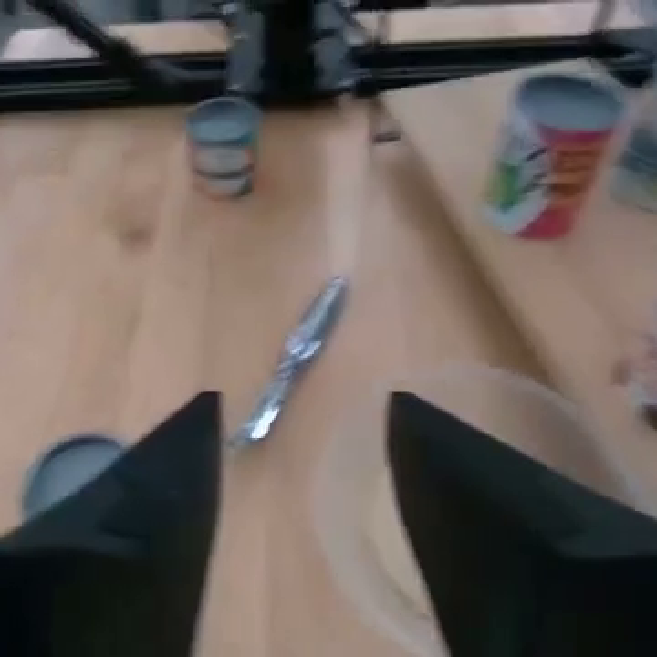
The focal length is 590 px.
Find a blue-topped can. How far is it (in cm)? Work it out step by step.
Position in the image: (225, 117)
Edges: (223, 97), (223, 196)
Size in pixels = 196 - 97 = 99 px
Physical size ≈ 8.2 cm
Distance from the camera = focal length * physical size / size in pixels = 590 * 8.2 / 99 = 48.9 cm
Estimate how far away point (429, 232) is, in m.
0.469
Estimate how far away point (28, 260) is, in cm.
47.9
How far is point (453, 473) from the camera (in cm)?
7.8
